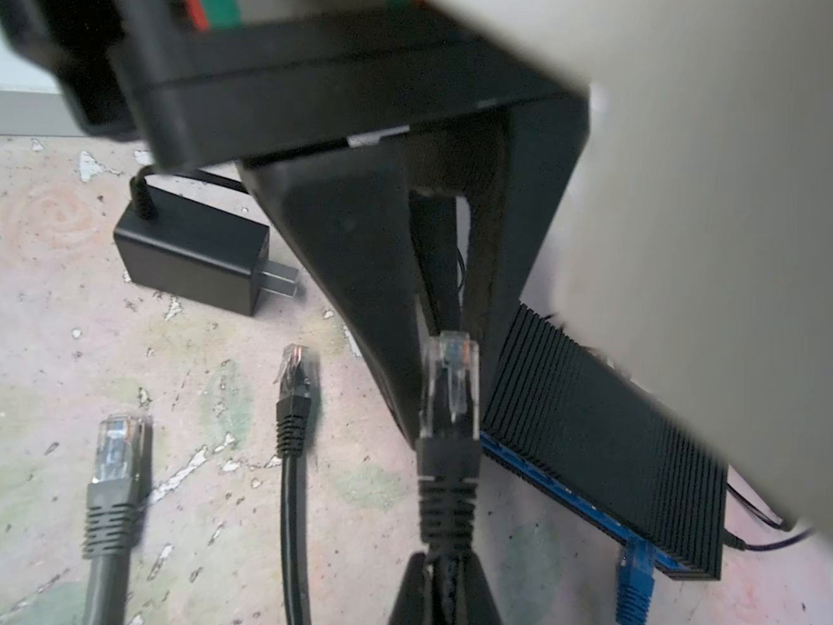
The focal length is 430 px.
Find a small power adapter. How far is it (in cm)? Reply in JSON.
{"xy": [194, 250], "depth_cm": 16.3}
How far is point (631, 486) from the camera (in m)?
0.202
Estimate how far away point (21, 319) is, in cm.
16.3
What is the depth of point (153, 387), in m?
0.170
